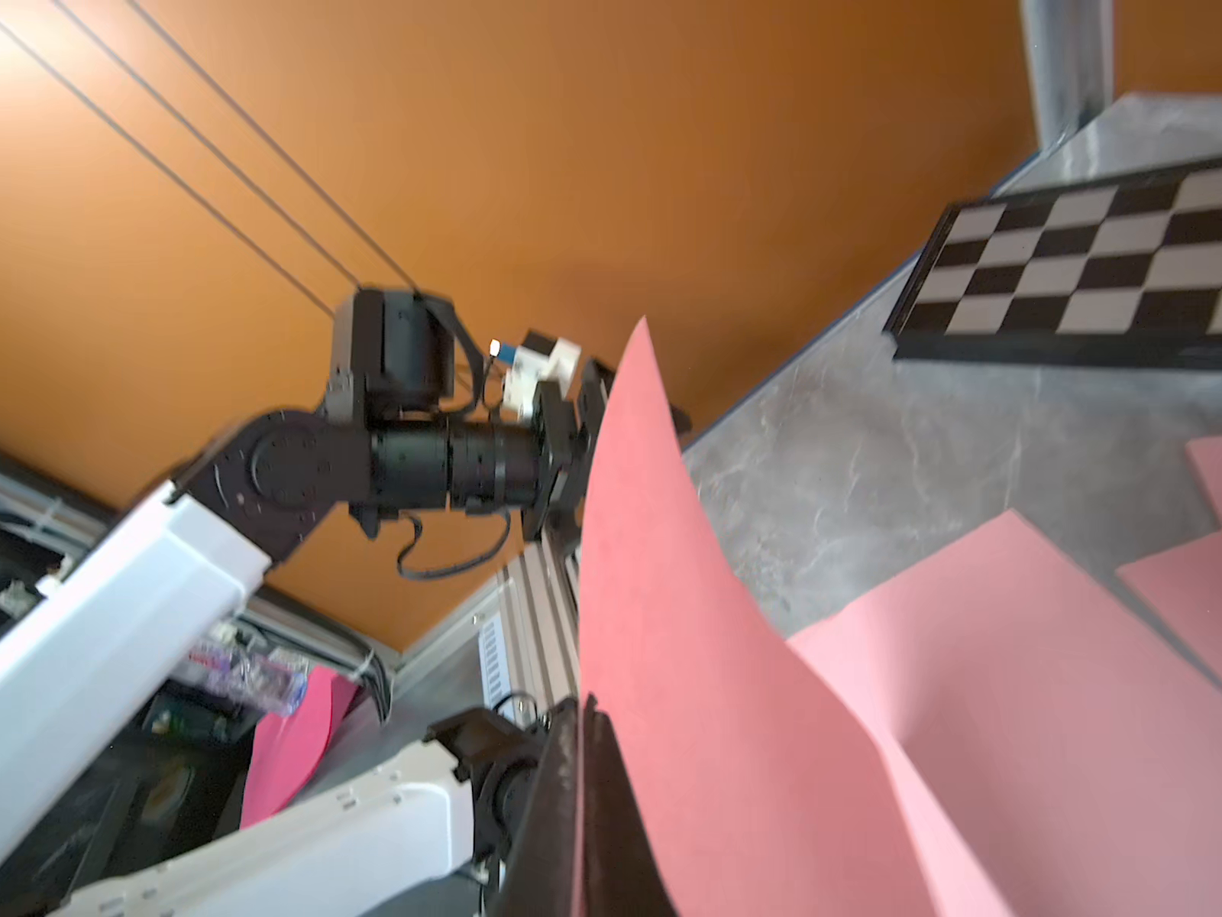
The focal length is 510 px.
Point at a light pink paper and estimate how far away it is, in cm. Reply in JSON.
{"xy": [1120, 797], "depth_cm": 26.1}
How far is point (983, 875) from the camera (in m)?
0.276
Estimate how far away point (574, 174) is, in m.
0.471
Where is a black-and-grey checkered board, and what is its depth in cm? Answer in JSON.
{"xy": [1191, 250], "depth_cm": 35.0}
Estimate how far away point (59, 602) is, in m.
0.201
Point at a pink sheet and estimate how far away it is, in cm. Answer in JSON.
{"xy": [289, 743], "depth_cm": 76.5}
